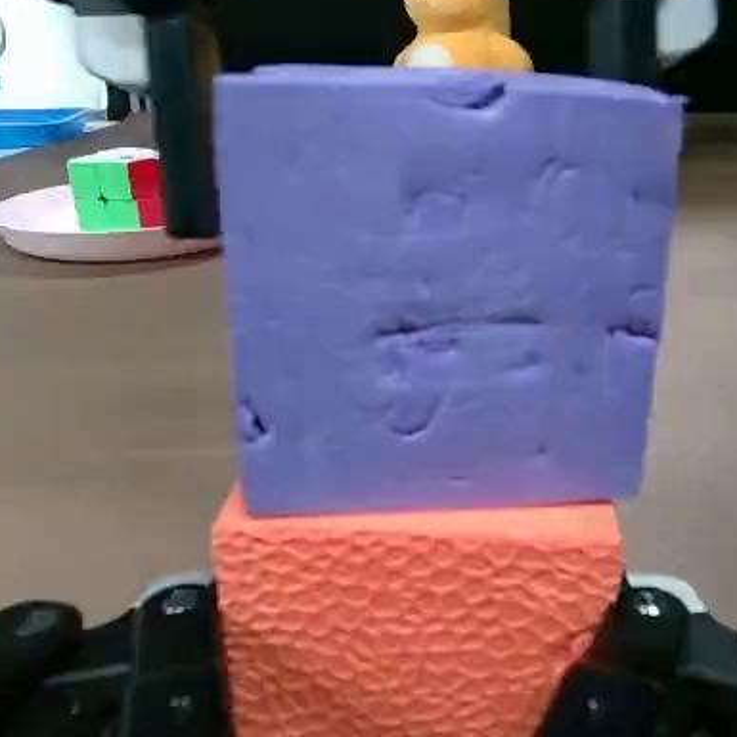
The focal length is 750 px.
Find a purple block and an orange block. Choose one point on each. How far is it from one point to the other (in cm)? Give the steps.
Purple block: at (443, 288), depth ~ 9.1 cm
Orange block: at (416, 573), depth ~ 9.8 cm
Gap across the image ~ 3.8 cm
Depth gap = 9.8 - 9.1 = 0.7 cm
Straight-line distance = sqrt(gap across the image**2 + depth gap**2) = sqrt(3.8**2 + 0.7**2) = 3.9 cm
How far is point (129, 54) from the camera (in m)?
0.14
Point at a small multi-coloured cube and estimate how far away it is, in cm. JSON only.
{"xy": [110, 184], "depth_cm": 46.4}
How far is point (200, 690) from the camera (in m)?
0.08
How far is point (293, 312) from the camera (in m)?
0.09
